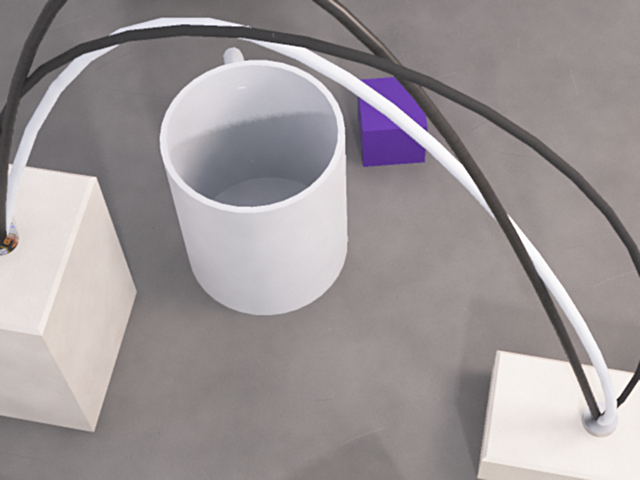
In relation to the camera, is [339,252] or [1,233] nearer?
[1,233]

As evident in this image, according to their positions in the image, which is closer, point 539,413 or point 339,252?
point 539,413

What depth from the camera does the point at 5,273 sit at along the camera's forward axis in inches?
21.46

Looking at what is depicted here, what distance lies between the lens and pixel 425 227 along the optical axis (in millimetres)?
691

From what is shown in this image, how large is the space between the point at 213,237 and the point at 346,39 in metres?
0.213

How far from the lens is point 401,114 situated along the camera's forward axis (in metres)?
0.450

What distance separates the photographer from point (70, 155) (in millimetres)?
723

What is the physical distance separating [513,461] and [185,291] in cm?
20.6

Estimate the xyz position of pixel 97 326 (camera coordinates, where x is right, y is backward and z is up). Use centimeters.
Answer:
(-11.2, -61.1, -4.4)

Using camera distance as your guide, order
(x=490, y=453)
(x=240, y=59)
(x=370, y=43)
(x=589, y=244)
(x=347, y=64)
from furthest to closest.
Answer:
(x=347, y=64) > (x=589, y=244) > (x=240, y=59) > (x=490, y=453) > (x=370, y=43)

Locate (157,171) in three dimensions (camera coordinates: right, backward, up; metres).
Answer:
(-0.096, -0.715, 0.041)

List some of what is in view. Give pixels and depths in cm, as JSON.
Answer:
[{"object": "mug", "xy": [256, 162], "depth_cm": 69.2}]

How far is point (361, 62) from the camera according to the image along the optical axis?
14.50 inches

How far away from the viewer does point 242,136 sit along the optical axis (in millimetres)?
667

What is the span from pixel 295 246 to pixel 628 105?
24.6 cm

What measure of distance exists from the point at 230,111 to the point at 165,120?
0.054 m

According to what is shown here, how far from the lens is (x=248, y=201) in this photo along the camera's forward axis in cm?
69.8

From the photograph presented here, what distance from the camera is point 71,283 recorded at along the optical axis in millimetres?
560
